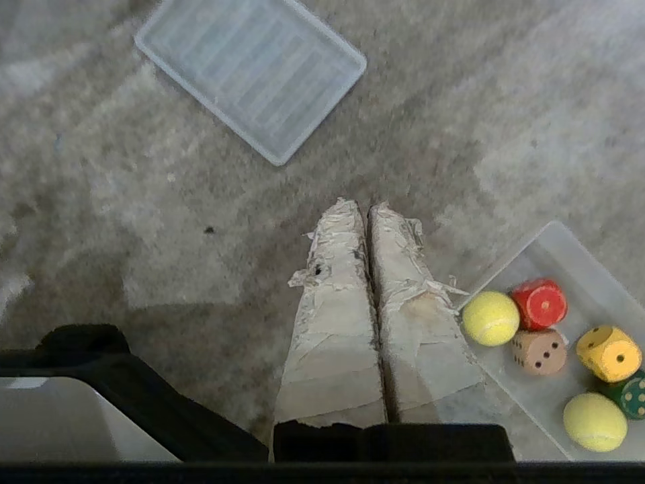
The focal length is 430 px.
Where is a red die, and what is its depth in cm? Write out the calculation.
Location: (541, 304)
Edges: (531, 281), (548, 327)
Span in the image = sqrt((548 - 531)**2 + (327 - 281)**2) = 49 px
Actual span ~ 5.6 cm
Depth = focal length * actual span / span in the image = 430 * 5.6 / 49 = 49.1 cm
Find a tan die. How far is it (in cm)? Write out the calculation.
Location: (539, 352)
Edges: (537, 331), (541, 375)
Span in the image = sqrt((541 - 537)**2 + (375 - 331)**2) = 44 px
Actual span ~ 5.2 cm
Depth = focal length * actual span / span in the image = 430 * 5.2 / 44 = 50.8 cm
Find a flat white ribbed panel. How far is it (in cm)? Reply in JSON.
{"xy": [251, 67], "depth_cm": 57.7}
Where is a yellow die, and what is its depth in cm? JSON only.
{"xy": [609, 352], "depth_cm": 49.2}
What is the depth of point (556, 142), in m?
0.552
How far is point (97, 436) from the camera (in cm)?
32.8
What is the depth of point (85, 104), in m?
0.593
